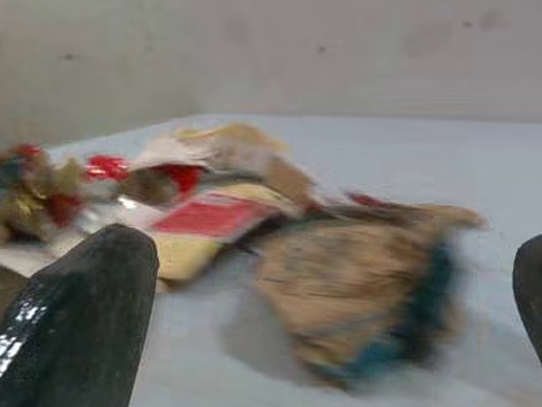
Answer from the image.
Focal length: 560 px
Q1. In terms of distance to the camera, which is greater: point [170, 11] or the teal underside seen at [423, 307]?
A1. point [170, 11]

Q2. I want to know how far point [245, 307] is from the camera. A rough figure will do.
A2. 31 centimetres

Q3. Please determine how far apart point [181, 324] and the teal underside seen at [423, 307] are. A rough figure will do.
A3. 13 centimetres

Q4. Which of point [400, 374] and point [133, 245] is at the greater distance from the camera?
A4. point [400, 374]

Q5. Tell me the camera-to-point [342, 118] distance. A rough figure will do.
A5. 96 centimetres

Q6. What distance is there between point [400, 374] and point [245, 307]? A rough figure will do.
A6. 10 centimetres

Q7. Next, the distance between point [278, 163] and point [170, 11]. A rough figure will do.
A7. 77 centimetres

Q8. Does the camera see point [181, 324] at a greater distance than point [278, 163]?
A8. nope

